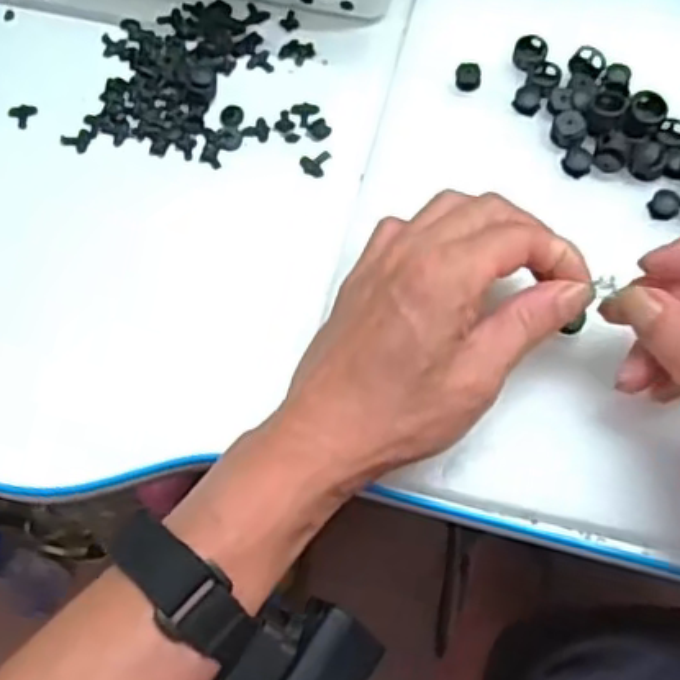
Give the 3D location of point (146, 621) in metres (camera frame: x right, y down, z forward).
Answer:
(-0.068, 0.098, 0.332)

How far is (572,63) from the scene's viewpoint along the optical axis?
1.591 feet

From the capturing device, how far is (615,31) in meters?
0.506

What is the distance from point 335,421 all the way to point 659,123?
22.9cm

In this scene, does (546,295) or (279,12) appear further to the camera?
(279,12)

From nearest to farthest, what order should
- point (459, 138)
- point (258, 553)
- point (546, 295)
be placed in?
point (258, 553) < point (546, 295) < point (459, 138)

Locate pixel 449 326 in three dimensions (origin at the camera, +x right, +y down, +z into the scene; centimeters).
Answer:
(4.1, -0.5, 35.9)

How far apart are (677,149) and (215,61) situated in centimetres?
24.0

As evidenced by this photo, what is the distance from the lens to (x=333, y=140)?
0.488 m

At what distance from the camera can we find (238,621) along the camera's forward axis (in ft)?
1.107

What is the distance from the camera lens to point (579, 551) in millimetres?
406

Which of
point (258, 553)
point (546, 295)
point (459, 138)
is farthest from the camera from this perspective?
point (459, 138)

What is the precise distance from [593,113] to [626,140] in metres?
0.022

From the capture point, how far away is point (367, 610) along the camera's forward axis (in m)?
1.087

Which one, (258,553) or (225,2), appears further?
(225,2)

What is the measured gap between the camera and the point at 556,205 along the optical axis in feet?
1.527

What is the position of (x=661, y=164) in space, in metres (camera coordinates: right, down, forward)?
(0.152, -0.084, 0.457)

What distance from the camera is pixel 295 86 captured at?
503mm

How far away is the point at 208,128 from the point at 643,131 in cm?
21.6

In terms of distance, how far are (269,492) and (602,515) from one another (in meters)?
0.144

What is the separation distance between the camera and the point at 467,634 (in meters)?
0.871

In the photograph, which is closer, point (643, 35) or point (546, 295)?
point (546, 295)

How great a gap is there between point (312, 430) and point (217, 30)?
265mm
